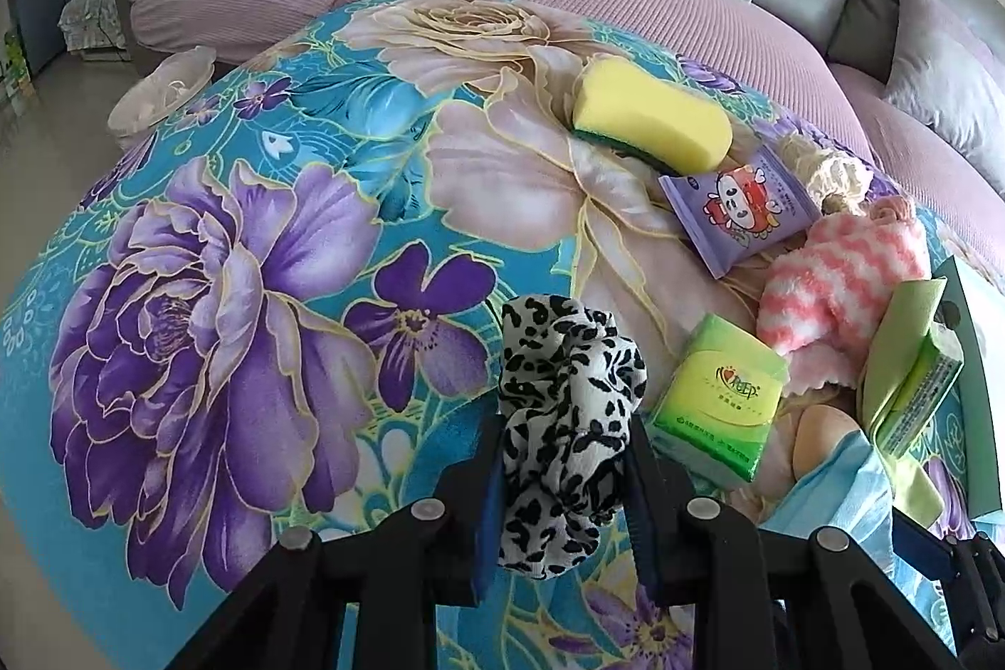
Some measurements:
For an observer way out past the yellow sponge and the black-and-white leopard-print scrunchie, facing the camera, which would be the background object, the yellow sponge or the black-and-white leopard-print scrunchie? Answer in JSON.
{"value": "the black-and-white leopard-print scrunchie"}
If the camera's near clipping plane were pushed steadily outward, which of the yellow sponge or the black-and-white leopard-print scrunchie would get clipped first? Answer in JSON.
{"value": "the black-and-white leopard-print scrunchie"}
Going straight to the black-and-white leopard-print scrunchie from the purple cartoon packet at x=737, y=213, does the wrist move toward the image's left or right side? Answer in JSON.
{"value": "left"}
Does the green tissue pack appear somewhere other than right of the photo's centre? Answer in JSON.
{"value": "no"}
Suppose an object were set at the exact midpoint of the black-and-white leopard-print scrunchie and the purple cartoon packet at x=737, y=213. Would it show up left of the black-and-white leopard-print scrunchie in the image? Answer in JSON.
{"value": "no"}
